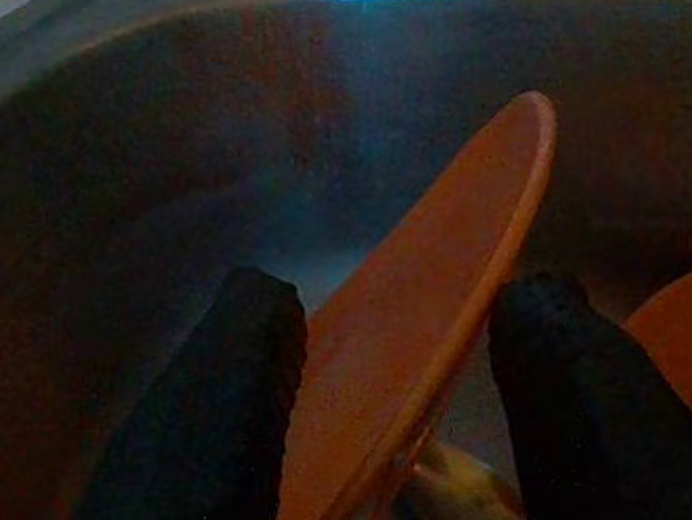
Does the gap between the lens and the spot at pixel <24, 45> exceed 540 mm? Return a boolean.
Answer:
False
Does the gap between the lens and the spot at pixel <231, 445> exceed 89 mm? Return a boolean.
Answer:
False
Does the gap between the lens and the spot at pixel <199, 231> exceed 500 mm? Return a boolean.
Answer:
False
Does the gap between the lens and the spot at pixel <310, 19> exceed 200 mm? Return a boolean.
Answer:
True
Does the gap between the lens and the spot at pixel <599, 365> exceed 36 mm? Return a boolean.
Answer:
True
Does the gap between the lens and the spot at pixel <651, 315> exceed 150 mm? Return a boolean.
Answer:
True
